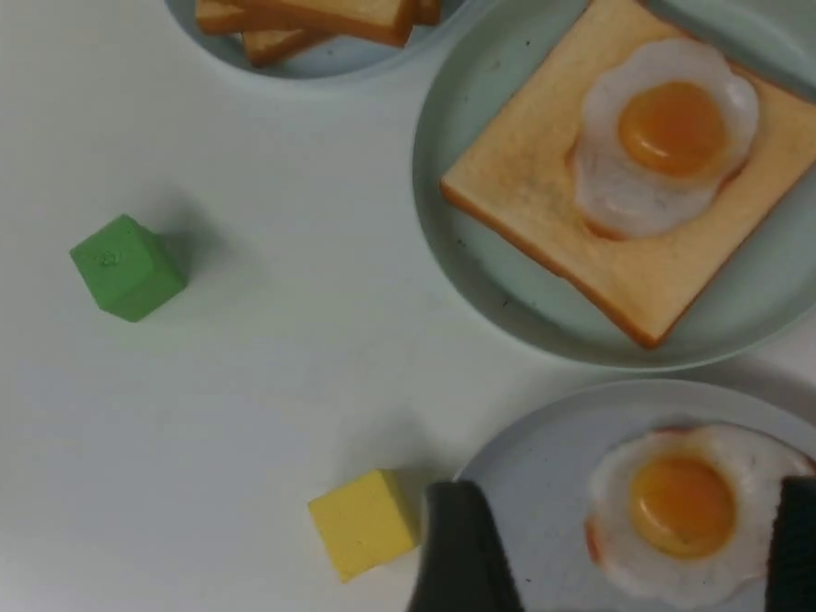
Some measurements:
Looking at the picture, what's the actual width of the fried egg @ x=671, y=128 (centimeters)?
8.6 cm
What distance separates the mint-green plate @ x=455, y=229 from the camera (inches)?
15.0 in
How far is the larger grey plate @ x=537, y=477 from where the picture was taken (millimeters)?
352 mm
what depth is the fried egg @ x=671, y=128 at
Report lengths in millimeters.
336 mm
